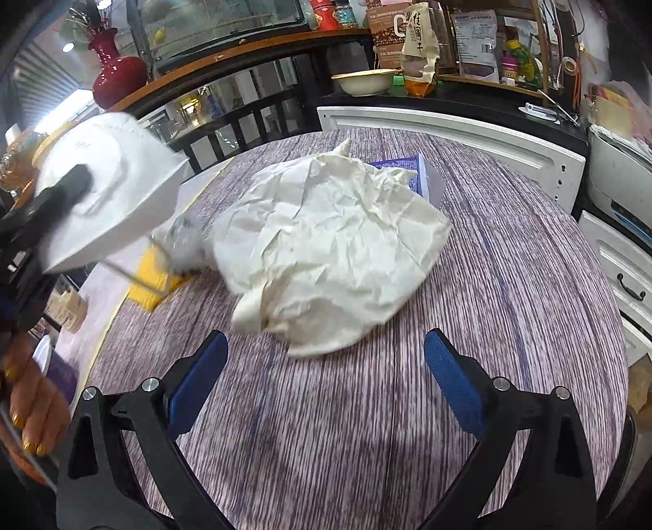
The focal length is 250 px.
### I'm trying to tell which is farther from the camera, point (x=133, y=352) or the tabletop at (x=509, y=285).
point (x=133, y=352)

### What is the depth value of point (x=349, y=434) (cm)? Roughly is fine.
11 centimetres

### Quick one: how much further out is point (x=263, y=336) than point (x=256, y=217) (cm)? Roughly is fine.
3 centimetres

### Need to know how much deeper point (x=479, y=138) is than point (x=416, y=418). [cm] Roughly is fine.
29 centimetres

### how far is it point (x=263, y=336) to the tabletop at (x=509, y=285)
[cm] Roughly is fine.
19 centimetres

